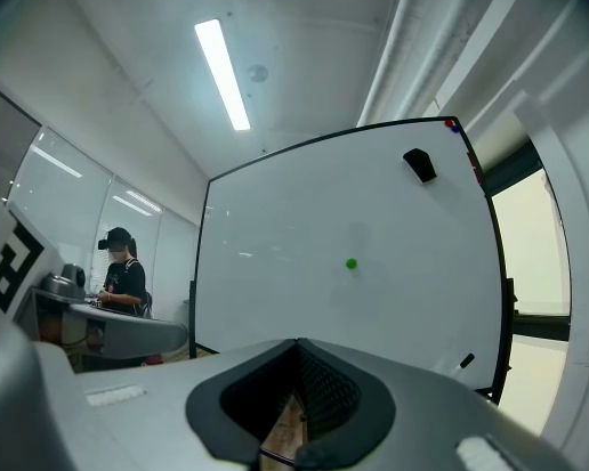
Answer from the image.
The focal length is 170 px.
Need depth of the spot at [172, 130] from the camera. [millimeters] 2404 millimeters
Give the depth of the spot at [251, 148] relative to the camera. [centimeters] 289.2 centimeters
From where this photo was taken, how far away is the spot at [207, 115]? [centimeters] 220.9 centimeters
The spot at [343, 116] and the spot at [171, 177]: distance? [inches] 117.3 inches
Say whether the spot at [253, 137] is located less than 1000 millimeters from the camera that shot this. no
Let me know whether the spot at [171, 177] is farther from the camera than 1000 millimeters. yes
